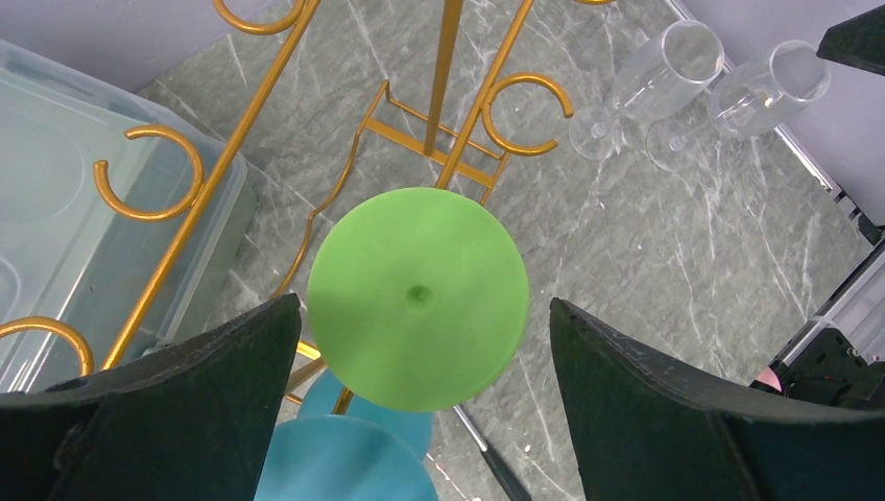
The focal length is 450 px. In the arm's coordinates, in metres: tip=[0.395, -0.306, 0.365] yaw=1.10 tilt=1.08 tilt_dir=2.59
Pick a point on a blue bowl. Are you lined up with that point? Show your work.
Blue bowl: pixel (336, 459)
Spot straight below the gripper: (421, 306)
Gap right in the image ≈ -0.026 m
Gap up in the image ≈ -0.049 m
Image right, in the arm's axes = (cos(yaw), sin(yaw)) = (cos(1.10), sin(1.10)) = (0.454, 0.891)
Image up, in the arm's axes = (-sin(yaw), cos(yaw)) = (-0.891, 0.454)
Move = gap right × image right + gap up × image up = -0.026 × (0.454, 0.891) + (-0.049) × (-0.891, 0.454) = (0.032, -0.045) m
Target = tip + move = (0.395, -0.306) + (0.032, -0.045) = (0.427, -0.351) m
Distance to move = √(0.032² + (-0.045)²) = 0.055 m
Lined up (within 0.02 m)? 0.055 ≥ 0.02, so no
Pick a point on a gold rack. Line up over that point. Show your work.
Gold rack: pixel (192, 204)
Spot straight below the gripper: (421, 306)
Gap right in the image ≈ -0.082 m
Gap up in the image ≈ 0.036 m
Image right, in the arm's axes = (cos(yaw), sin(yaw)) = (cos(1.10), sin(1.10)) = (0.454, 0.891)
Image up, in the arm's axes = (-sin(yaw), cos(yaw)) = (-0.891, 0.454)
Move = gap right × image right + gap up × image up = -0.082 × (0.454, 0.891) + 0.036 × (-0.891, 0.454) = (-0.069, -0.057) m
Target = tip + move = (0.395, -0.306) + (-0.069, -0.057) = (0.326, -0.363) m
Distance to move = √((-0.069)² + (-0.057)²) = 0.089 m
Already lined up (within 0.02 m)? 0.089 ≥ 0.02, so no
